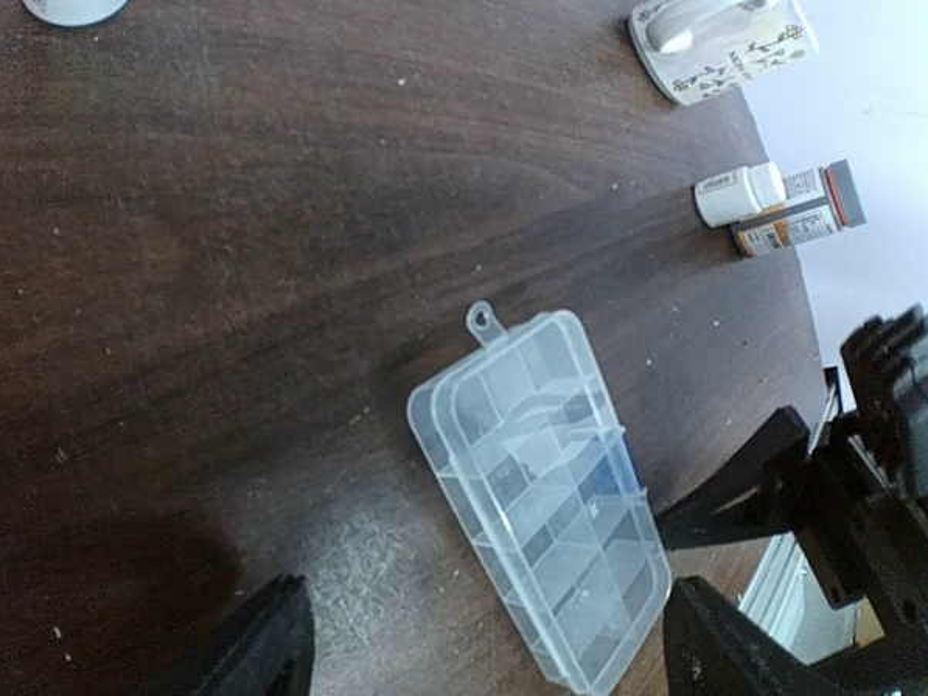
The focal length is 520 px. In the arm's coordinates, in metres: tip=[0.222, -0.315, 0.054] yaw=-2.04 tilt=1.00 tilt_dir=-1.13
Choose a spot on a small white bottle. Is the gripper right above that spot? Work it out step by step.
Small white bottle: pixel (739, 194)
Spot straight below the gripper: (368, 577)
Offset right in the picture ≈ 0.231 m
Offset up in the picture ≈ 0.206 m
Picture right, in the arm's axes = (cos(yaw), sin(yaw)) = (cos(-2.04), sin(-2.04)) = (-0.452, -0.892)
Picture up, in the arm's axes = (-sin(yaw), cos(yaw)) = (0.892, -0.452)
Move = offset right × picture right + offset up × picture up = 0.231 × (-0.452, -0.892) + 0.206 × (0.892, -0.452) = (0.079, -0.299) m
New position = tip + move = (0.222, -0.315) + (0.079, -0.299) = (0.301, -0.614) m
Length of the move = √(0.079² + (-0.299)²) = 0.309 m
Lined up (within 0.02 m)? 0.309 ≥ 0.02, so no
